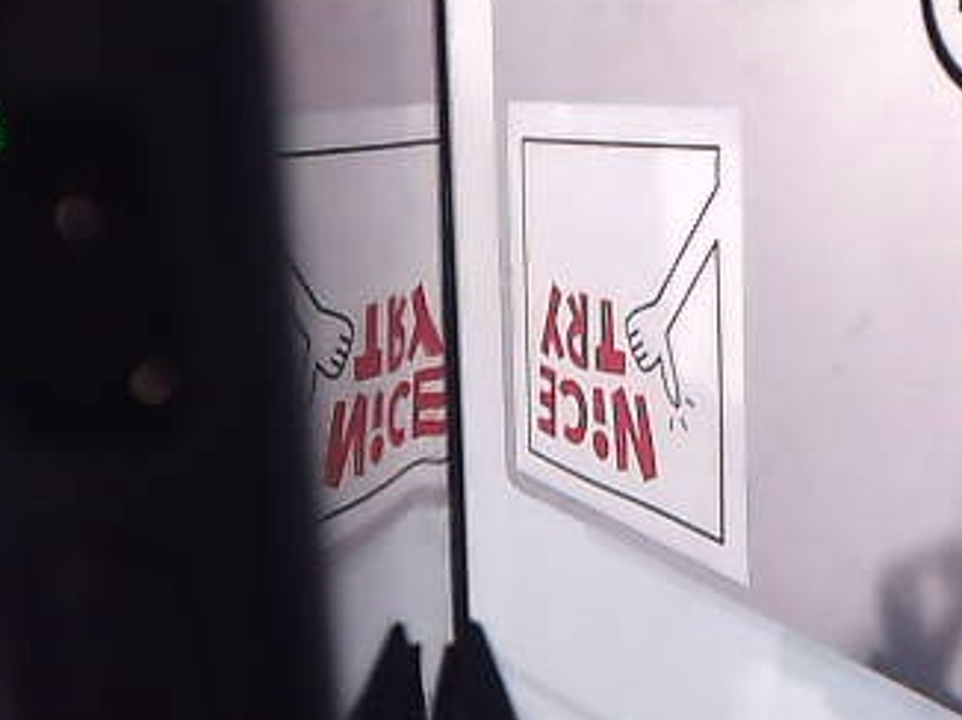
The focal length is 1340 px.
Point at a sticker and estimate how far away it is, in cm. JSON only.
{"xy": [624, 196], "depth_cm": 28.4}
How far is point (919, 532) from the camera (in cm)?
21.4
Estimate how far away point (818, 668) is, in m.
0.27
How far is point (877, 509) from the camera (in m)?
0.22
